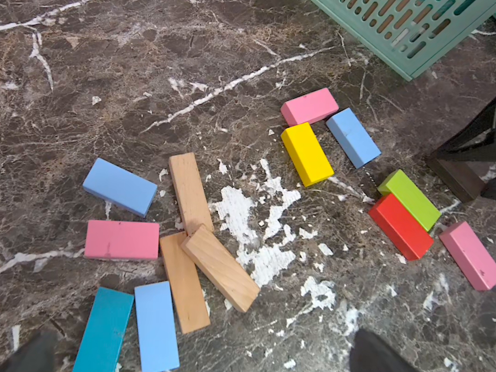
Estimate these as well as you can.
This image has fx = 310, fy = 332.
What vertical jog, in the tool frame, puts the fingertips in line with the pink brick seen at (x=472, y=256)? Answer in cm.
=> You'd move 13.0 centimetres down.
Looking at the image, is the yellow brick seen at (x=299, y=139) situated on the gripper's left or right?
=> Right.
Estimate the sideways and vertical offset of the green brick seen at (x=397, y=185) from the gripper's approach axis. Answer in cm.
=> It's 20.7 centimetres right and 7.4 centimetres down.
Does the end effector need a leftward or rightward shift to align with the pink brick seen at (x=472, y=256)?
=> Easy: right.
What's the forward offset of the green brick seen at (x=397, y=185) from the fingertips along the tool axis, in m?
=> 0.227 metres ahead.
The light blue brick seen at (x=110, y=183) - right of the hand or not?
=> no
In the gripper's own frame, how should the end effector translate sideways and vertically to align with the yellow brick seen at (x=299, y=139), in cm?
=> It's 10.1 centimetres right and 3.2 centimetres down.
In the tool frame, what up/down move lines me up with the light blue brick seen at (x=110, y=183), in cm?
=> Move the gripper 4.7 centimetres down.
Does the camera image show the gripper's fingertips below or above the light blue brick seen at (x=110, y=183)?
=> The gripper's fingertips appear below the light blue brick seen at (x=110, y=183) in the camera image.
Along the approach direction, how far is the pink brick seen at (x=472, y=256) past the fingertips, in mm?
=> Looks like 186 millimetres.
